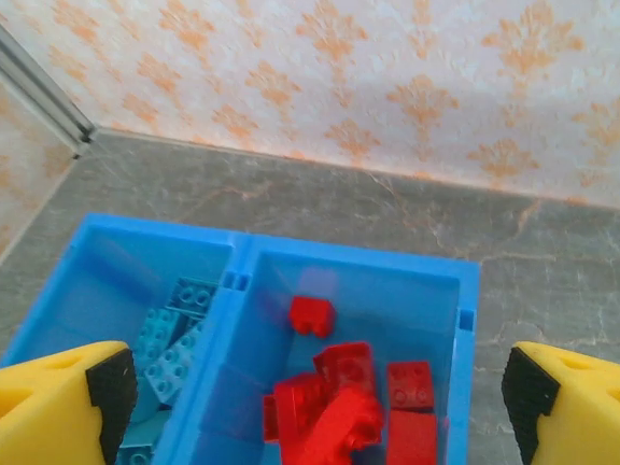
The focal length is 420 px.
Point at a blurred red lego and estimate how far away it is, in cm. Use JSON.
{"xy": [311, 318], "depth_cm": 34.0}
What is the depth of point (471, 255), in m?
0.374
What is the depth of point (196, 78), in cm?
43.8
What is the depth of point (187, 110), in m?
0.493
